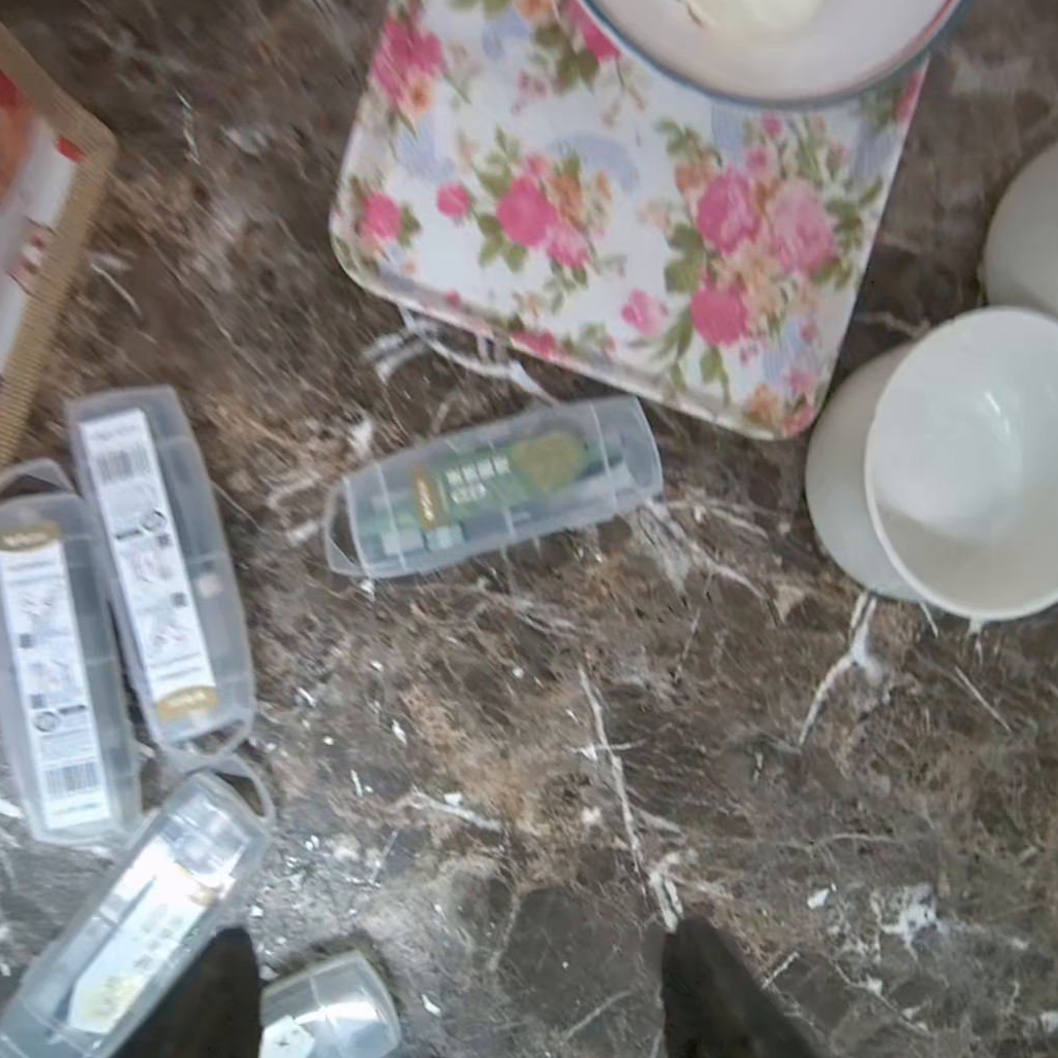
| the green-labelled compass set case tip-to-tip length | 142 mm |
